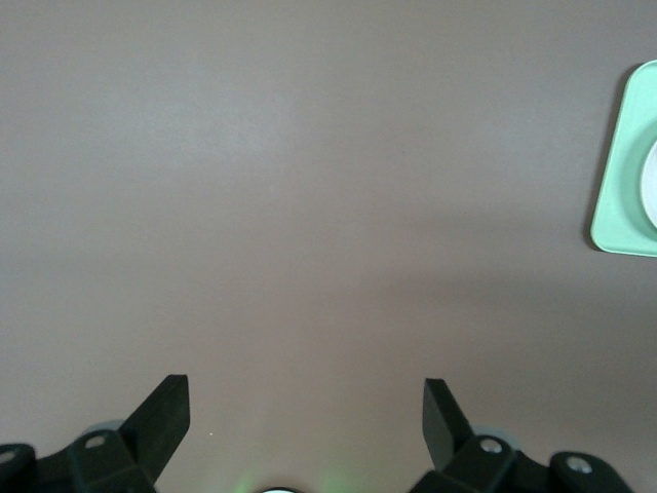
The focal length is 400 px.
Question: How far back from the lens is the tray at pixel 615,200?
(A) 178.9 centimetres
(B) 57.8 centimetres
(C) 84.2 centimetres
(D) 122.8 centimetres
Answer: B

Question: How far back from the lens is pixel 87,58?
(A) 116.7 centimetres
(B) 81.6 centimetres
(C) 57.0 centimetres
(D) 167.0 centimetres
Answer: C

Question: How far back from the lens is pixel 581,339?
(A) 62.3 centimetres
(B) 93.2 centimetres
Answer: A

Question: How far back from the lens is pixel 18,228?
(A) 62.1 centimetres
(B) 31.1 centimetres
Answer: A

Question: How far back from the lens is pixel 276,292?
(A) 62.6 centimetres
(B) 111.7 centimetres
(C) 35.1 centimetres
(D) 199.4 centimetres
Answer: A

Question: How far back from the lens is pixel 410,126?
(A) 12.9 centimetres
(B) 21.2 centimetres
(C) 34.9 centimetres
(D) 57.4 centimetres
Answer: D

